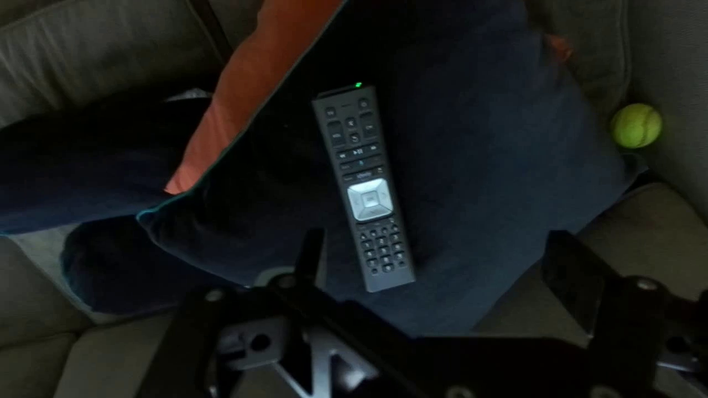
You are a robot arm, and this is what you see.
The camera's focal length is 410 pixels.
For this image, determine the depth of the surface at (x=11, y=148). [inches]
22.5 in
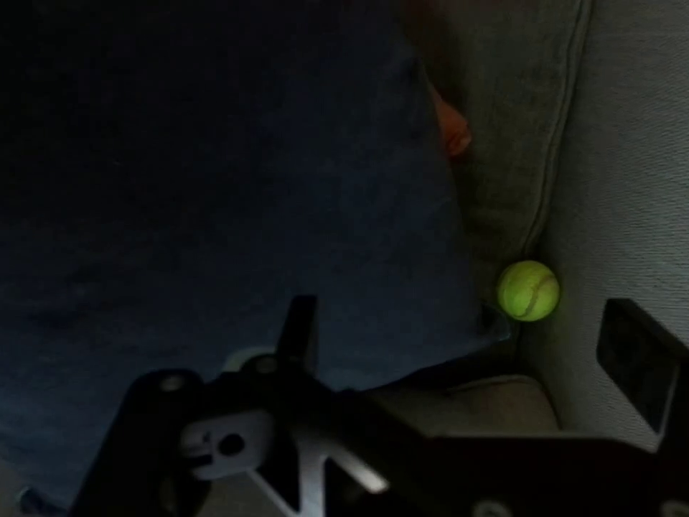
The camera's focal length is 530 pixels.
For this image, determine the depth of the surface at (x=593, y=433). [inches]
18.5 in
